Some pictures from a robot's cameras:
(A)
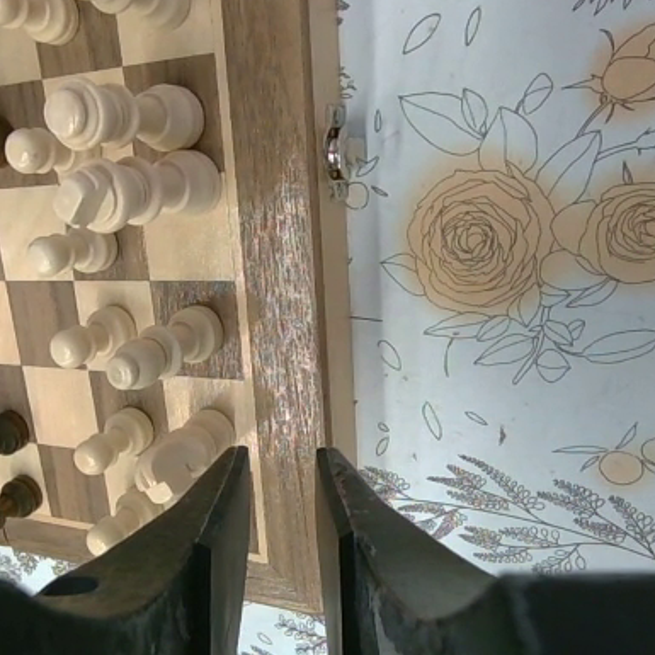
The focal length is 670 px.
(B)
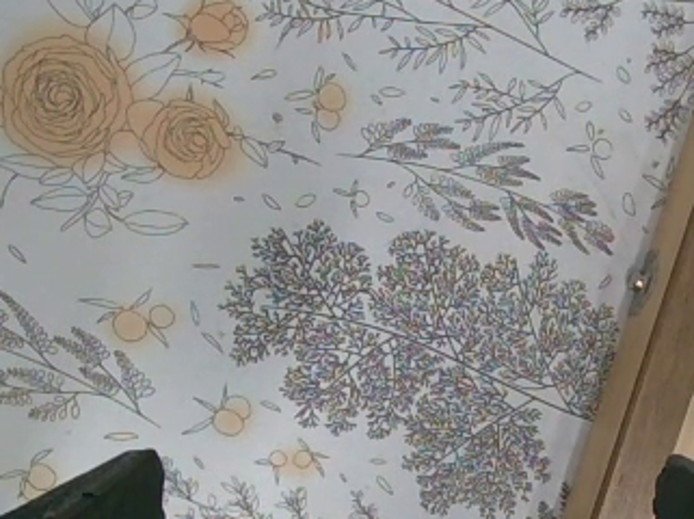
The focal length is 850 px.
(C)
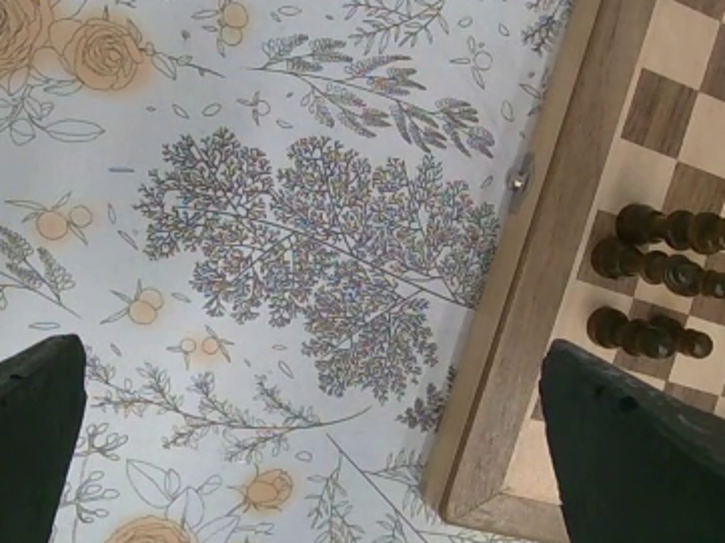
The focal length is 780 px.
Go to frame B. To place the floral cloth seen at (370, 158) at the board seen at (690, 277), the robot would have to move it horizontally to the right in the image.
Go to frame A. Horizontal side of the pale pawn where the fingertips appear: right
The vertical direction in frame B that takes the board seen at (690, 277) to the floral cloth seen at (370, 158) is up.
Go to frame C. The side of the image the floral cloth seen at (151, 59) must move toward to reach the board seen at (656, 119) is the right.
